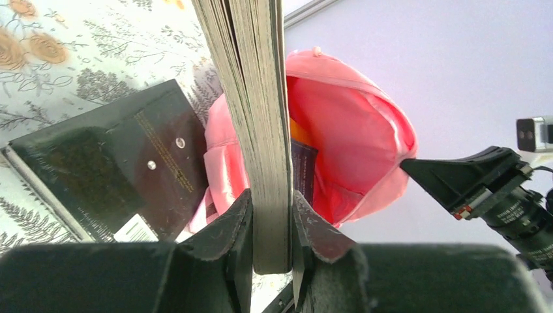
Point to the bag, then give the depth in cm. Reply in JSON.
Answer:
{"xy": [352, 130], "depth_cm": 42.8}

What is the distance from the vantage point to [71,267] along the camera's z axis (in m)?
0.033

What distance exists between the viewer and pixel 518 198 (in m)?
0.330

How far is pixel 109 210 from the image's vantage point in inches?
9.45

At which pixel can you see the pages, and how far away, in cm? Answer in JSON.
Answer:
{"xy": [257, 98], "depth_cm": 9.9}

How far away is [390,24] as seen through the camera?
0.801 m

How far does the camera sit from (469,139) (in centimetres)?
73.2

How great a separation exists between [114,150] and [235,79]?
0.217 m

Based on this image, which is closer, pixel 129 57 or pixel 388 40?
pixel 129 57

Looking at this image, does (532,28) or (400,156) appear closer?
(400,156)

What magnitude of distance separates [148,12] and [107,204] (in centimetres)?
30.1

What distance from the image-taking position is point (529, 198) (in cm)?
33.4

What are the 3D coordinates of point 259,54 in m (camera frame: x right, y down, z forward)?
(-0.006, -0.036, 0.095)

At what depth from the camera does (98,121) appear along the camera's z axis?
0.258 meters

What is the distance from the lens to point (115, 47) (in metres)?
0.326

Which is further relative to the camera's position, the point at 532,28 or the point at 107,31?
the point at 532,28

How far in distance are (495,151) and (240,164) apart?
1.044ft

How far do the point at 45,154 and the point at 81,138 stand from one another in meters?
0.033

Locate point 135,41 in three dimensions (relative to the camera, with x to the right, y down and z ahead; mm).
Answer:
(-185, -153, 359)
